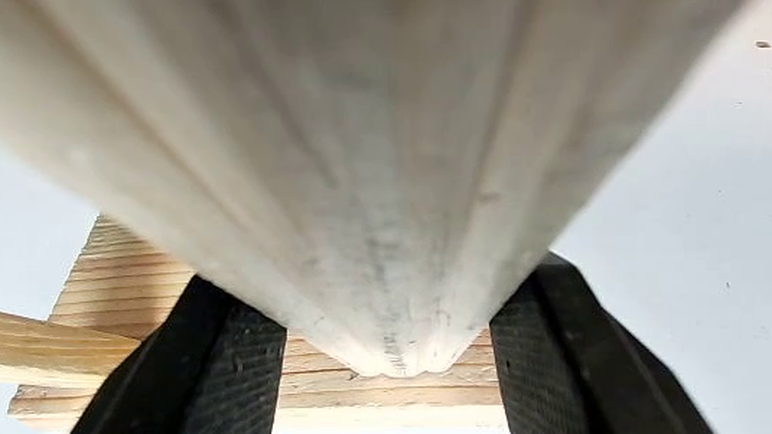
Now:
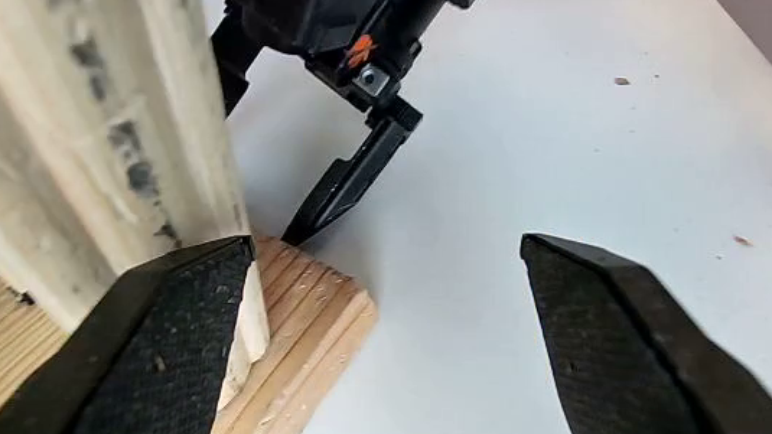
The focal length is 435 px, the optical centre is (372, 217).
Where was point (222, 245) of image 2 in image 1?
on the gripper
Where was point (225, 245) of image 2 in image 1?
on the gripper
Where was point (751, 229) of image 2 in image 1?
out of view
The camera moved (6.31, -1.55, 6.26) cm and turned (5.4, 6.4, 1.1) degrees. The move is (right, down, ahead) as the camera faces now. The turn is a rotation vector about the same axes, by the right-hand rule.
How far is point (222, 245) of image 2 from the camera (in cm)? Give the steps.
Match in image 1: it moves with the camera, so can't triangulate
Estimated depth ≈ 8.4 cm
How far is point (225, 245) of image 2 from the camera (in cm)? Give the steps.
Match in image 1: it moves with the camera, so can't triangulate
Estimated depth ≈ 8.4 cm
